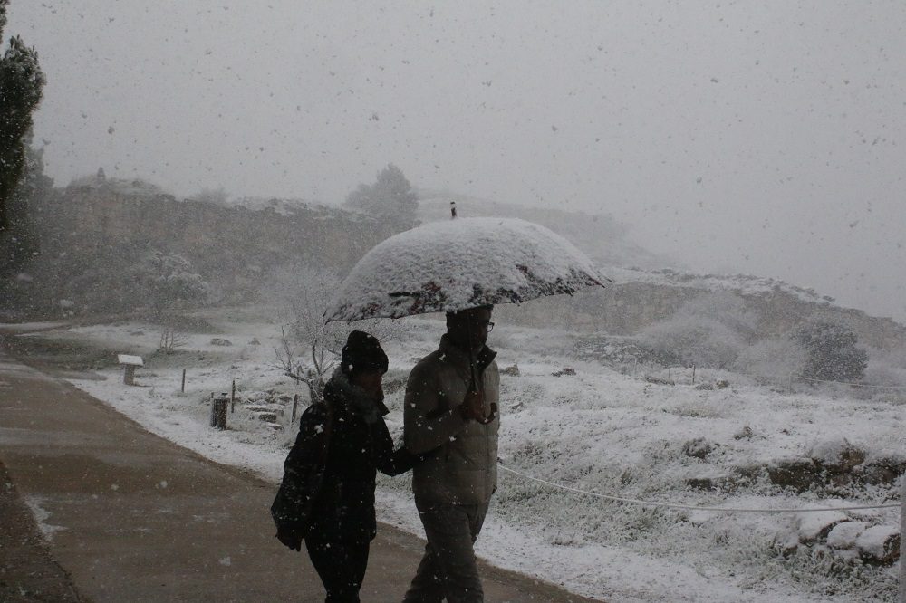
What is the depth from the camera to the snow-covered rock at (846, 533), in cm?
492.4
